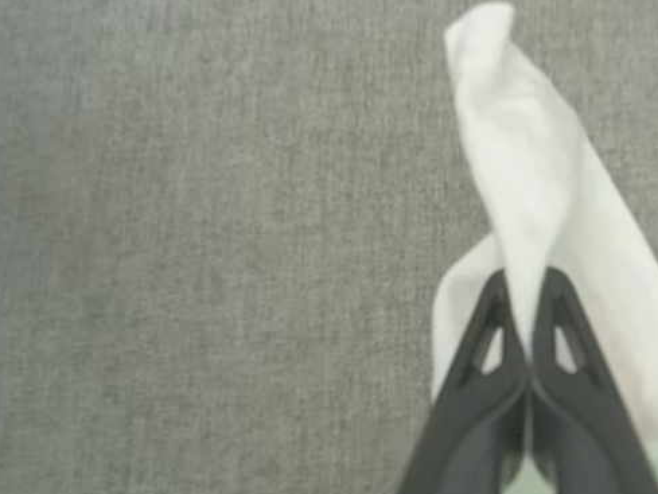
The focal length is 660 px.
Question: Measure the point at x=259, y=446 to the point at x=10, y=378, straight line. I need it in centimetres. Round it.
Answer: 6 centimeters

Question: How far does the camera sit from the point at x=156, y=51? I need it in centimetres. Round it.
Answer: 18 centimeters

Question: Of the point at x=259, y=446 and the point at x=10, y=378, which has the smaller depth?
Answer: The point at x=259, y=446

Question: How far away does the point at x=154, y=156 sit from the point where this was shot? I need it in centimetres. Round it.
Answer: 17 centimeters

Question: How far is it from the point at x=156, y=51 over to the point at x=586, y=454? I need it in centimetres. Round it.
Answer: 15 centimeters

Question: Which is further into the scene, the point at x=586, y=454 or the point at x=276, y=236?
Answer: The point at x=276, y=236

Question: How far from the camera would you say the point at x=372, y=144 is? I need it in centimetres. Round it.
Answer: 16 centimeters

